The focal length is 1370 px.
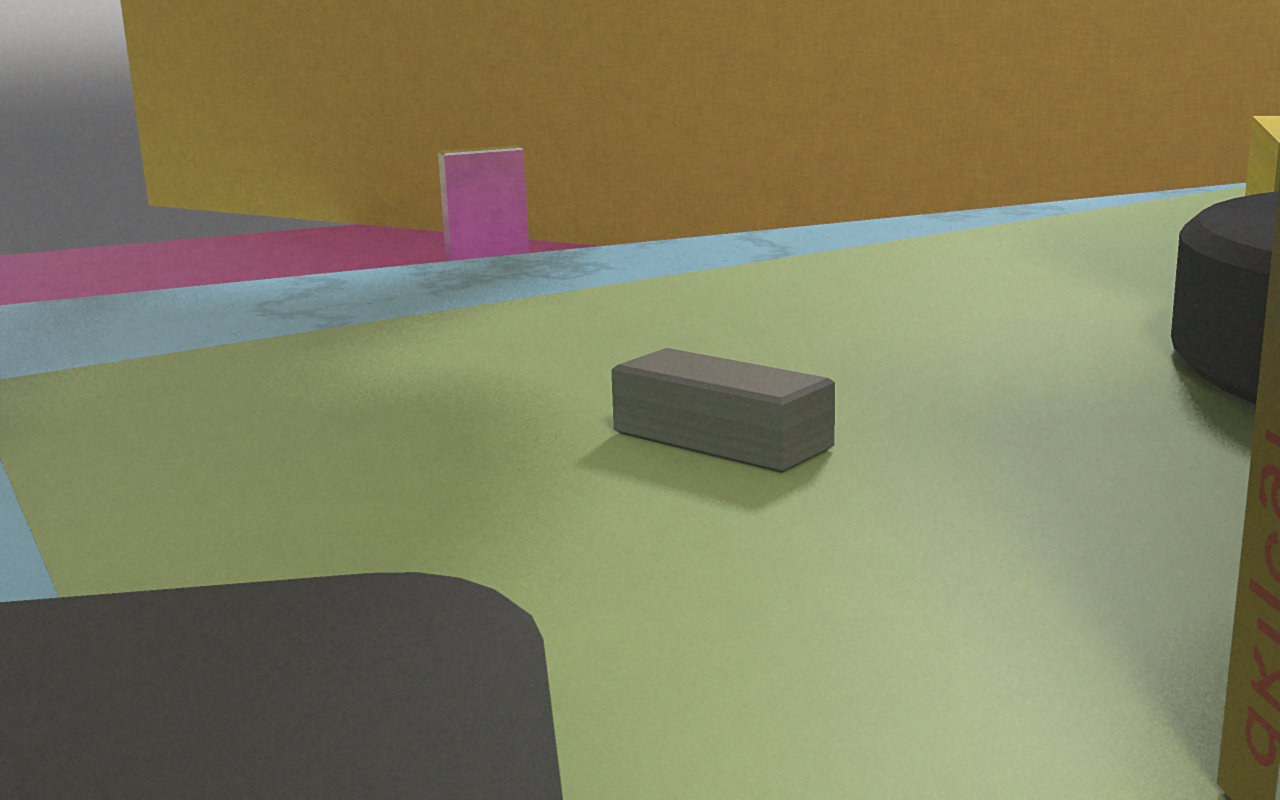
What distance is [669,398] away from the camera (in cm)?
29.1

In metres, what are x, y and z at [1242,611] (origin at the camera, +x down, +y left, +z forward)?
(0.024, -0.070, 0.158)

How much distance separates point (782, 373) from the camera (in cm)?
28.9

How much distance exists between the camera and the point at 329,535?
254 millimetres

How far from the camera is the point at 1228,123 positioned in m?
3.175

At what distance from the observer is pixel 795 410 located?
27.5 centimetres

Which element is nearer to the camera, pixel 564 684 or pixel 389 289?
pixel 564 684

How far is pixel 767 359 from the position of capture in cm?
36.0

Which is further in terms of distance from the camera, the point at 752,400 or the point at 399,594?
the point at 752,400

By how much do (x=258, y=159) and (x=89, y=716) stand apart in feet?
16.497

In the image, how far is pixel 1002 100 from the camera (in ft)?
11.295

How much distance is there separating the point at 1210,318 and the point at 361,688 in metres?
0.226

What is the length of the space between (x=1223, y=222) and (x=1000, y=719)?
19.7cm

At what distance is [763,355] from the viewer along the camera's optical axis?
0.363 m

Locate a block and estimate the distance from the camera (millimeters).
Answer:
[725,408], 282 millimeters

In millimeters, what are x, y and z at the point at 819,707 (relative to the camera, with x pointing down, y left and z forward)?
(42, -25, 189)

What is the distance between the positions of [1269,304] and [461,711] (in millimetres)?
105
